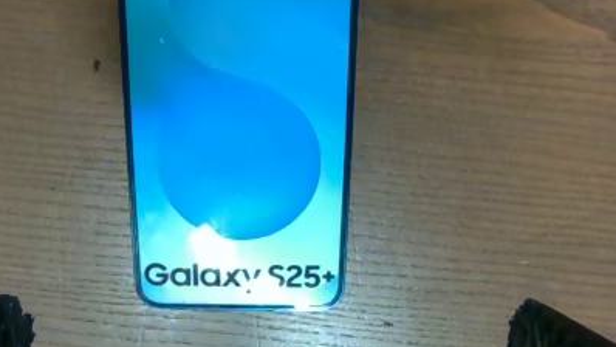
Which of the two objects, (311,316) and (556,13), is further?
(311,316)

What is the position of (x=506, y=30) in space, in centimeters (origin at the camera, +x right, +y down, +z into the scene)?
(6.7, -4.9, 17.3)

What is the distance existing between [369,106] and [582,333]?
0.107 m

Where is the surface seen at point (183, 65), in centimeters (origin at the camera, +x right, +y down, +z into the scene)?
(-4.0, -3.4, 15.7)

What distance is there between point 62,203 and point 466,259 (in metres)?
0.150

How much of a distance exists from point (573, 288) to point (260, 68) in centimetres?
14.7

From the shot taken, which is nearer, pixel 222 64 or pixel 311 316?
pixel 222 64

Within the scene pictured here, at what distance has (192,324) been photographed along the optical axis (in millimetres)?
193

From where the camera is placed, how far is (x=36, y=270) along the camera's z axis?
0.595 ft

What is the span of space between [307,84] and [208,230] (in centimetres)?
6.0

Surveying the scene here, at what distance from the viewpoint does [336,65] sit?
161 millimetres

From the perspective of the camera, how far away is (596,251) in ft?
0.653

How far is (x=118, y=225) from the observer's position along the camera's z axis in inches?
7.07

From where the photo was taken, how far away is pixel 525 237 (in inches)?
7.67

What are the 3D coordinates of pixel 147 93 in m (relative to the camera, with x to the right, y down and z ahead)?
(-0.052, -0.026, 0.158)

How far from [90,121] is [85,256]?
0.051 meters

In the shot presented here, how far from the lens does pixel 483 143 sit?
0.183 metres

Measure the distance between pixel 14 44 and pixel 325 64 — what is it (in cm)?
10.4

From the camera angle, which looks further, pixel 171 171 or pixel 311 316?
pixel 311 316

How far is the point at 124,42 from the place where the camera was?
0.503ft

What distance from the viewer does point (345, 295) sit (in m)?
0.195
